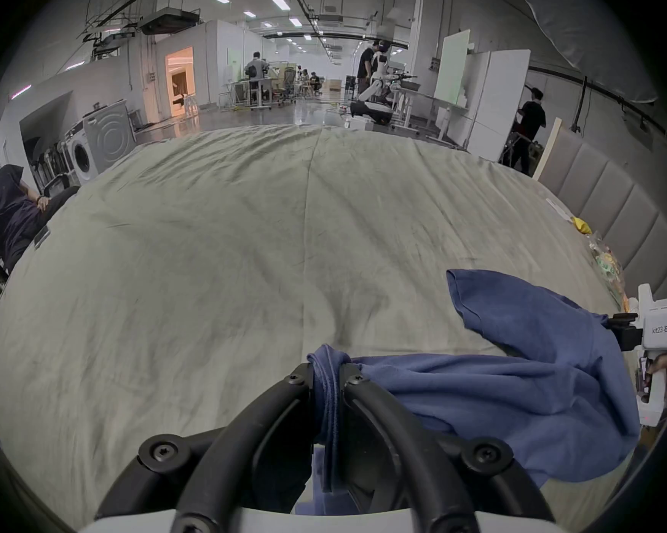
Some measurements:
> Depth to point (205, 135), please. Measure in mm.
581 mm.
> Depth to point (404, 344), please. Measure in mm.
163 mm.
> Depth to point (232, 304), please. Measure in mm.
171 mm.
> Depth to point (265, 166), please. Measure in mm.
369 mm.
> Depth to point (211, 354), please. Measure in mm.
139 mm.
